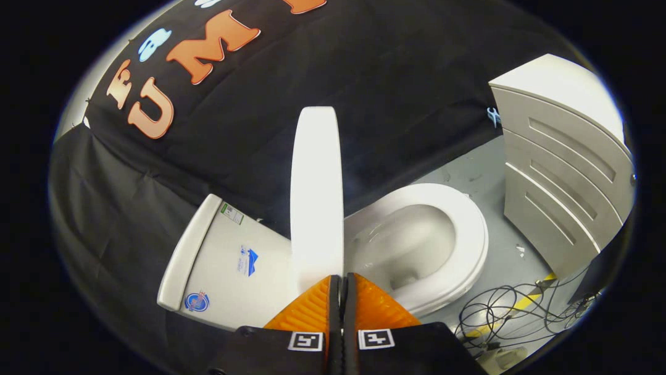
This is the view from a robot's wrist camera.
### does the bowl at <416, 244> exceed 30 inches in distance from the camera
No

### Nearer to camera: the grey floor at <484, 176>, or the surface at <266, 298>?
Closer: the surface at <266, 298>

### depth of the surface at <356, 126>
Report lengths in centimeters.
I'd say 83.8 centimeters.

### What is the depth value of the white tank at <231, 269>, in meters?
It's 0.374 meters away.

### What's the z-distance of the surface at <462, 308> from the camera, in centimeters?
43.6 centimeters.

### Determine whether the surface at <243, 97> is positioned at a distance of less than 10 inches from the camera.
No

